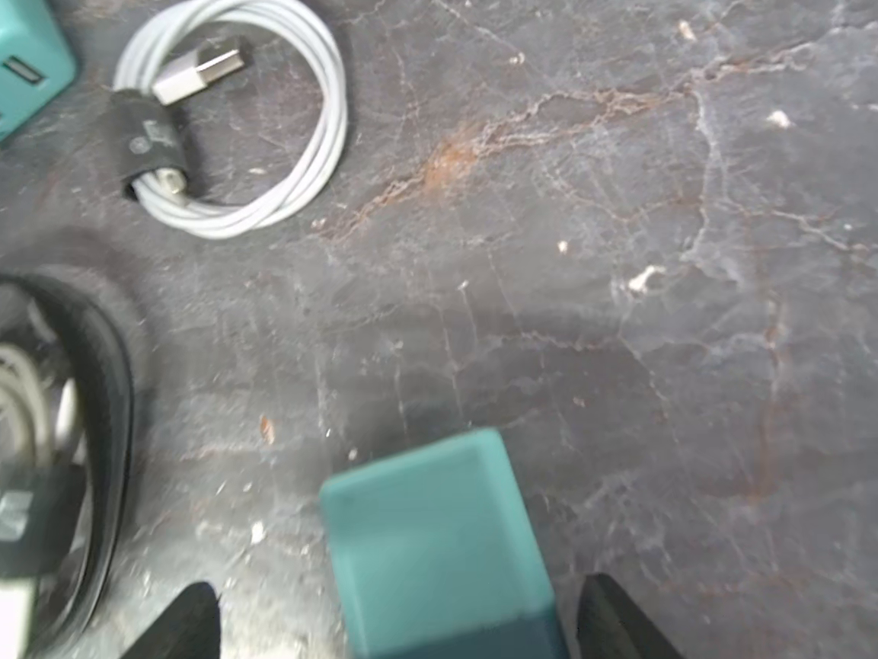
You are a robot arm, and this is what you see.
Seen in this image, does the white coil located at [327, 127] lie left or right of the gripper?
left

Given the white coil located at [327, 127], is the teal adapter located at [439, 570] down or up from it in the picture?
down

